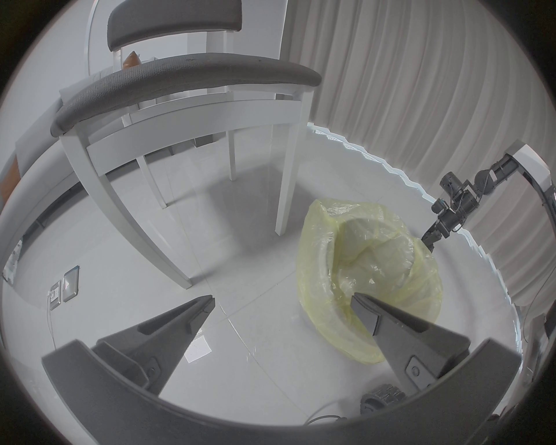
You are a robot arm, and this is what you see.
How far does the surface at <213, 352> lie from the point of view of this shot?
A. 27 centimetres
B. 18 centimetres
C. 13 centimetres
A
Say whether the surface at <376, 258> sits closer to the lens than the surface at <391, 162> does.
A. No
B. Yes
B
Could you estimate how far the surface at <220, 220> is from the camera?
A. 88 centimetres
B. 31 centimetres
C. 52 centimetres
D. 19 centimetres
C
